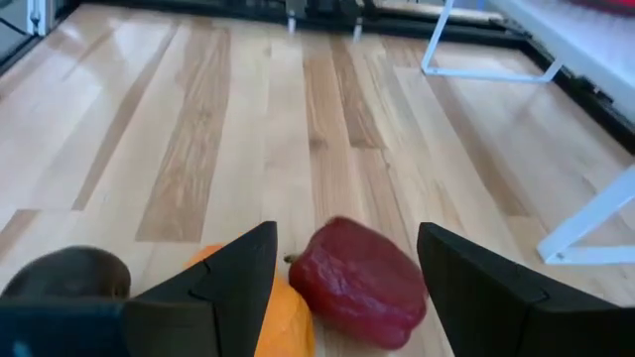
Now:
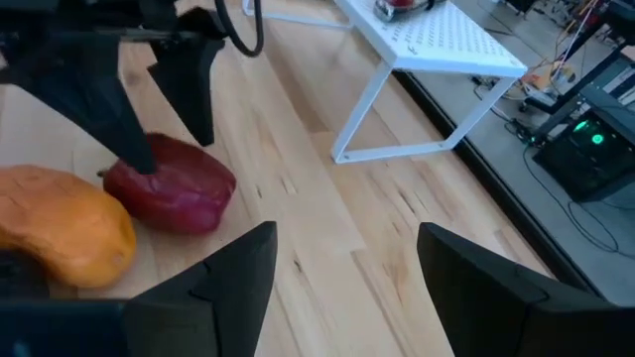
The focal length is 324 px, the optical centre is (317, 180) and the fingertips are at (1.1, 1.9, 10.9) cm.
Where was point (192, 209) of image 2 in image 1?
[381, 322]
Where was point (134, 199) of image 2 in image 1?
[319, 299]
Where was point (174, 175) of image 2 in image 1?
[364, 278]
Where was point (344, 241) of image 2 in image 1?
out of view
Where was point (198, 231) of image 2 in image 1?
[382, 347]
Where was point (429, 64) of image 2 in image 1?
out of view
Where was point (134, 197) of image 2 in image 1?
[320, 297]
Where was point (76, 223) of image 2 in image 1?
[267, 331]
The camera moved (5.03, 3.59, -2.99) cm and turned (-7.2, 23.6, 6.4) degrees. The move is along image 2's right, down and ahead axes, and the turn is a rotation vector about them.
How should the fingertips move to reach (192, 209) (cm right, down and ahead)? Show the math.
Match in image 1: (381, 322)
Lens distortion: small
With the camera's turn undone = (381, 322) rotated by (7.2, -23.6, -6.4) degrees = (259, 275)
Disparity in x = 259 - 192 = 67 px
Pixels from centre = 259 - 317 = -58 px
Depth = (focal length * move right - pixels from centre * move ahead) / disparity = (324 * 5.03 - (-58) * (-2.99)) / 67 = (1629.72 - 173.42) / 67 = 1456.3 / 67 = 21.7 cm
Right of the camera = (x - centre x) * depth / focal length = (192 - 317) * 21.7 / 324 = -8.4 cm
Down from the camera = (y - centre y) * depth / focal length = (209 - 180) * 21.7 / 324 = 1.9 cm
Offset = (right, down, depth) - fingertips = (-8.4, 1.9, 21.7) - (1.1, 1.9, 10.9) = (-9.5, 0.0, 10.8) cm
Between the fingers? no
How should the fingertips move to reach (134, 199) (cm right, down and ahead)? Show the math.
Match in image 1: (319, 299)
Lens distortion: small
With the camera's turn undone = (319, 299) rotated by (7.2, -23.6, -6.4) degrees = (193, 268)
Disparity in y = 268 - 199 = 69 px
Pixels from centre = 268 - 180 = 88 px
Depth = (focal length * move down - pixels from centre * move ahead) / disparity = (324 * 3.59 - 88 * (-2.99)) / 69 = (1163.16 - (-263.12)) / 69 = 1426.28 / 69 = 20.7 cm
Right of the camera: about -11.9 cm
Down from the camera: about 1.3 cm
Offset = (right, down, depth) - fingertips = (-11.9, 1.3, 20.7) - (1.1, 1.9, 10.9) = (-13.0, -0.6, 9.8) cm
Between the fingers? no
